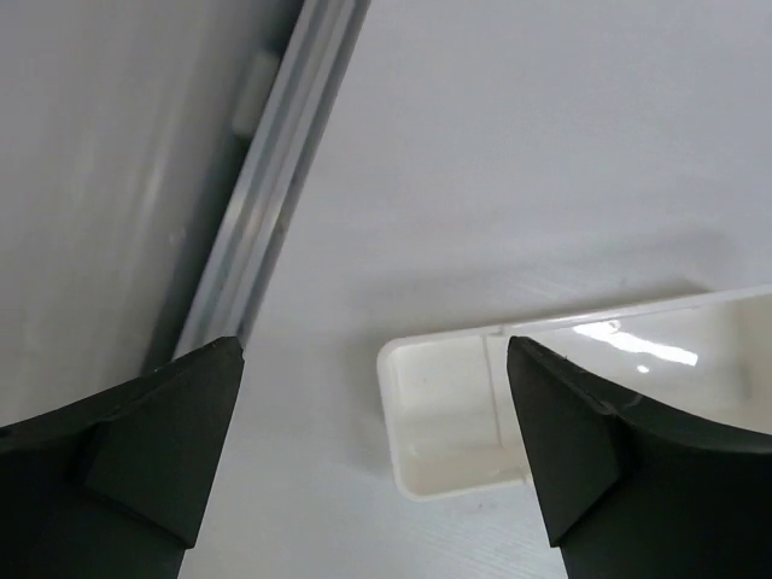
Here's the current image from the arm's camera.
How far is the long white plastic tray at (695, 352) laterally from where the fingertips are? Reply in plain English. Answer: Best guess: 23.5 cm to the right.
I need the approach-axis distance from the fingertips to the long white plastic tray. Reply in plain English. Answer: 10.5 cm more.
